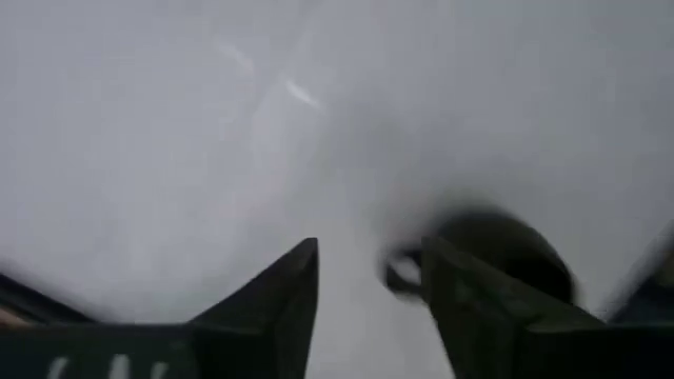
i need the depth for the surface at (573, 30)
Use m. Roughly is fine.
0.30
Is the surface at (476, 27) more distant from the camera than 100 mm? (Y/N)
Y
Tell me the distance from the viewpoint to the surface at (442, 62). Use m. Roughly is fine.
0.30
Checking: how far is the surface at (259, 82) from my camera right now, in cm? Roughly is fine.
30
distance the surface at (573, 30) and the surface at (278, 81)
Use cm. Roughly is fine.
26
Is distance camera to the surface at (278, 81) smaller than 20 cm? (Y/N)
N
